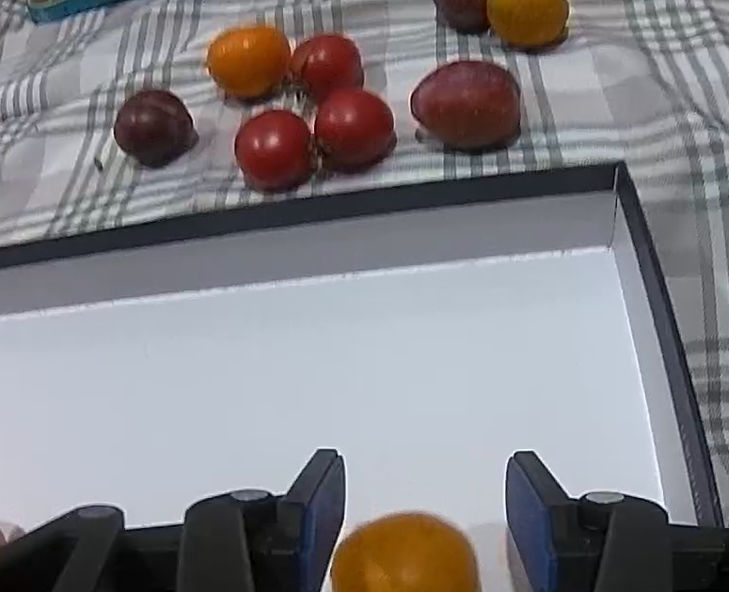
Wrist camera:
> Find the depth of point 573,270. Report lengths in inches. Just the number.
9.7
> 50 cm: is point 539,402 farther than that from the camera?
no
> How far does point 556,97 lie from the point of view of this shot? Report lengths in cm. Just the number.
29.1
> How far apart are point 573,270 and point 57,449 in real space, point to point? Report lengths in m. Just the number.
0.207
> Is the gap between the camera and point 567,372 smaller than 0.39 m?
yes
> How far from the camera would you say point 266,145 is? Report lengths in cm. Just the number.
28.6
